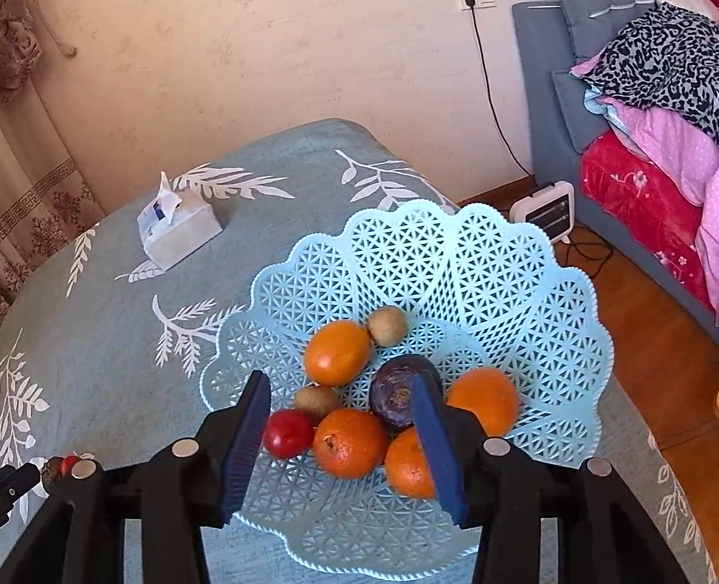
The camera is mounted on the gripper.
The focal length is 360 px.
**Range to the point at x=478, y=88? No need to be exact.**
1165 mm

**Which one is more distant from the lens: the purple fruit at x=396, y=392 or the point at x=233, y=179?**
the point at x=233, y=179

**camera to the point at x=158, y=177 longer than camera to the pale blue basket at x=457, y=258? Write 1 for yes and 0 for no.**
1

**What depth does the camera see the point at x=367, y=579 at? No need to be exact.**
133 mm

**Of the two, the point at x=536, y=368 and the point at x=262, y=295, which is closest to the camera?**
the point at x=536, y=368

